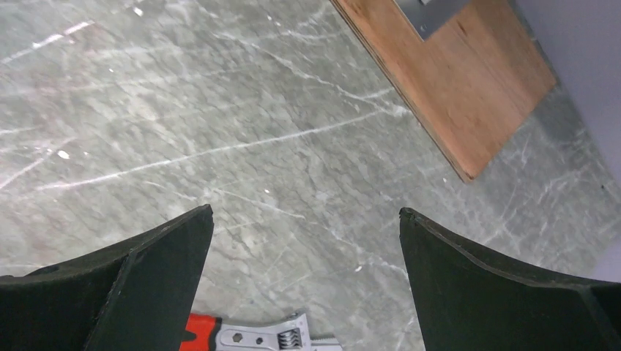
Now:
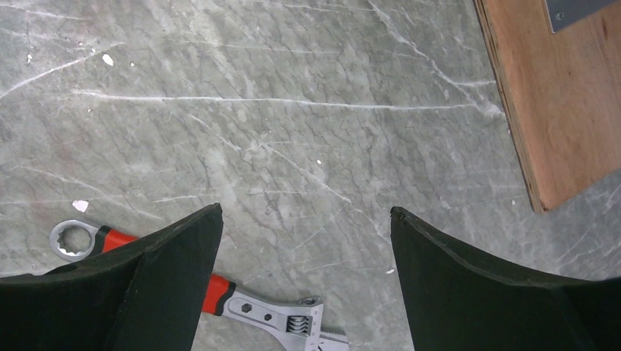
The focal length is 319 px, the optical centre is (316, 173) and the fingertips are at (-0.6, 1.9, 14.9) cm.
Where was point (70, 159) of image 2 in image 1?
[45, 247]
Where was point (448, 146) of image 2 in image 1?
[373, 149]
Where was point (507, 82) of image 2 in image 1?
[402, 86]
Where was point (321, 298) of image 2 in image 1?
[303, 310]
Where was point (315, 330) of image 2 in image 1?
[305, 340]
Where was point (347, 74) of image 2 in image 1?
[270, 114]
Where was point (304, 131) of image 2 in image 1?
[246, 169]
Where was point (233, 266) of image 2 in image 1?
[216, 303]
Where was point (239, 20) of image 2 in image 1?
[168, 95]
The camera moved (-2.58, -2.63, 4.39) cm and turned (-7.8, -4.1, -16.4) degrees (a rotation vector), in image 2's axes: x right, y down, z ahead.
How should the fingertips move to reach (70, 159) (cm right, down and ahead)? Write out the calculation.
Match in image 1: (45, 247)
Lens distortion: small
Without the rotation = (45, 247) rotated by (7.8, 4.1, 16.4) degrees = (80, 129)
Disparity in y = 129 - 159 = -30 px
Pixels from centre = 129 - 173 = -44 px
Depth = (focal length * move down - pixels from centre * move ahead) / disparity = (319 * (-2.63) - (-44) * 4.39) / (-30) = (-838.97 - (-193.16)) / (-30) = -645.81 / (-30) = 21.5 cm
Right of the camera: about -16.8 cm
Down from the camera: about -1.0 cm
Offset = (right, down, depth) - fingertips = (-16.8, -1.0, 21.5) - (-0.6, 1.9, 14.9) = (-16.2, -2.9, 6.6) cm
Between the fingers? no
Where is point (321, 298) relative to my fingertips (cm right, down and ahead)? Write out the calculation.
Match in image 1: (303, 310)
Lens distortion: small
Without the rotation = (303, 310) rotated by (7.8, 4.1, 16.4) degrees = (295, 256)
Disparity in y = 256 - 298 = -42 px
Pixels from centre = 256 - 173 = 83 px
Depth = (focal length * move down - pixels from centre * move ahead) / disparity = (319 * (-2.63) - 83 * 4.39) / (-42) = (-838.97 - 364.37) / (-42) = -1203.34 / (-42) = 28.7 cm
Right of the camera = (x - centre x) * depth / focal length = (321 - 316) * 28.7 / 319 = 0.4 cm
Down from the camera = (y - centre y) * depth / focal length = (298 - 173) * 28.7 / 319 = 11.2 cm
Offset = (right, down, depth) - fingertips = (0.4, 11.2, 28.7) - (-0.6, 1.9, 14.9) = (1.0, 9.3, 13.8) cm
Between the fingers? no
